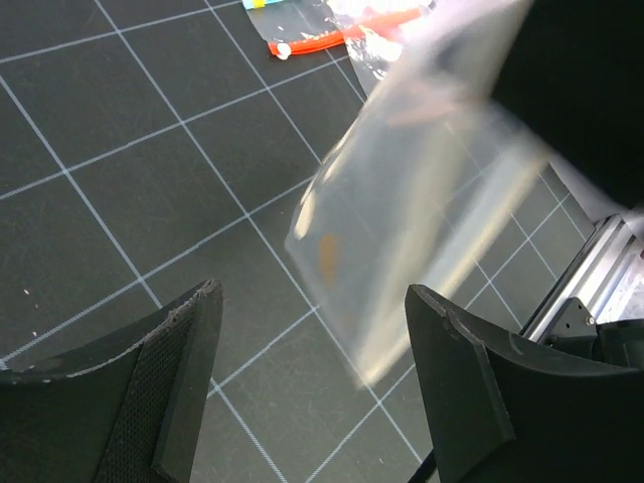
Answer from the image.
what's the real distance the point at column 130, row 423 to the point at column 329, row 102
roughly 42.7 cm
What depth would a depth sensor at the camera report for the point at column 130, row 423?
roughly 7.6 cm
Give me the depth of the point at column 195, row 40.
roughly 40.3 cm
